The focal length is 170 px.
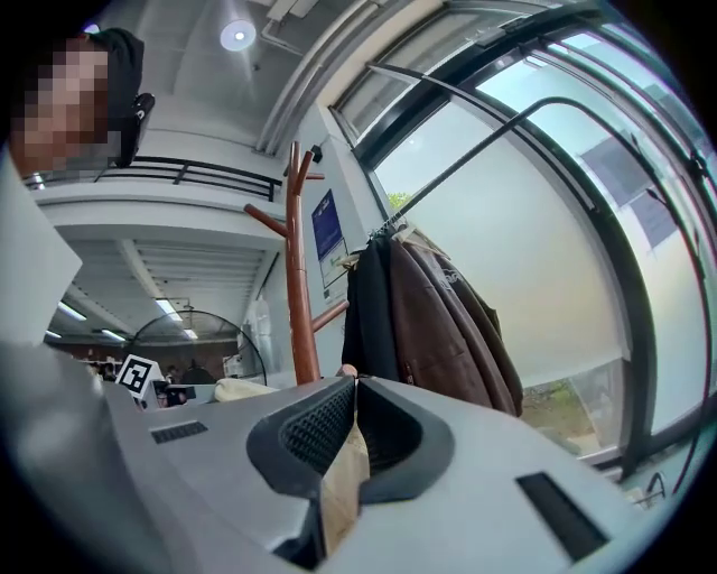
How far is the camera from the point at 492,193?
2.157 ft

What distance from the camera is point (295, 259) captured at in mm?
258

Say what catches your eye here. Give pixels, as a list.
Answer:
- cloth (340,489)

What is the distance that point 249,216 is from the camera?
1.552 metres

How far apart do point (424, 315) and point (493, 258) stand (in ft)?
2.188

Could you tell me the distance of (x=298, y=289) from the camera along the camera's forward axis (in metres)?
0.241

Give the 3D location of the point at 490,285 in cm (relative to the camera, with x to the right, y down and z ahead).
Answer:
(63.1, -2.6, 68.7)

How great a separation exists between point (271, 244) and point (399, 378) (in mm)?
1911

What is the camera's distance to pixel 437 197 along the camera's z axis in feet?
2.925

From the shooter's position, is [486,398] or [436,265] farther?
[436,265]

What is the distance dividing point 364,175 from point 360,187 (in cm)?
28.0

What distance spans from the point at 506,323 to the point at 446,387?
650 mm

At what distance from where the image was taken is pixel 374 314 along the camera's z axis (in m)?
0.333

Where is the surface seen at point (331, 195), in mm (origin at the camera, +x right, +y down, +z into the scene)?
(-187, -673, 1098)

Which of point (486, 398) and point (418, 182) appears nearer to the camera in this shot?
point (486, 398)

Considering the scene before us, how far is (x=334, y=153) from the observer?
1.126 metres

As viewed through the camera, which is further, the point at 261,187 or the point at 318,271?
the point at 261,187

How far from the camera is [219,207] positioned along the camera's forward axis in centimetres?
133.6
